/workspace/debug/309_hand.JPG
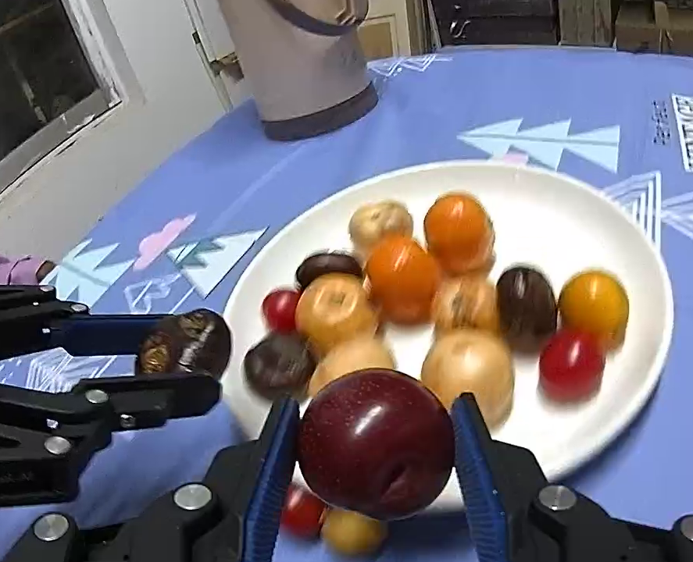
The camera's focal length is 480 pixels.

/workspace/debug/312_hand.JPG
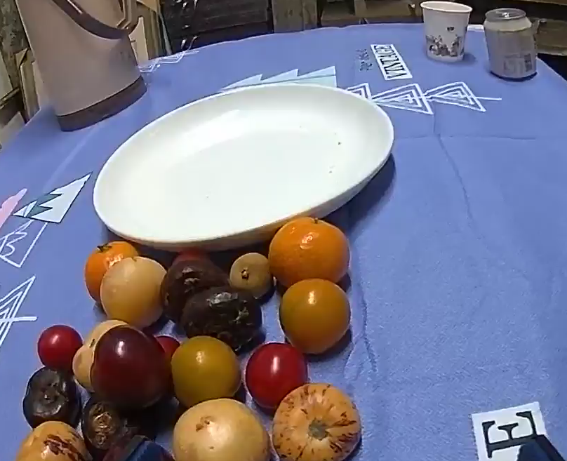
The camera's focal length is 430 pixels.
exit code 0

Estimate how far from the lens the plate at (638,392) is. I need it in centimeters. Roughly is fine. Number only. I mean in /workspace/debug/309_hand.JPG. 17
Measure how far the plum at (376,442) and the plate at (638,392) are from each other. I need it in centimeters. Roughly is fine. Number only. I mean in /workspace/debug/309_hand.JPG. 14
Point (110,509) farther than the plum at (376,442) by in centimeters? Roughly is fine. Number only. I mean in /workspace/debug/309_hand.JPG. 14
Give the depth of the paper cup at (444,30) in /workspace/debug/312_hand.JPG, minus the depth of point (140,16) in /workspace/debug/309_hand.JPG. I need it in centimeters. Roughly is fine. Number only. -75
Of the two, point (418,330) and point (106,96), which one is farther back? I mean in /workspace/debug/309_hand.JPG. point (106,96)
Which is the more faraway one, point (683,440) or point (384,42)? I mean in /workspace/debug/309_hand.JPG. point (384,42)
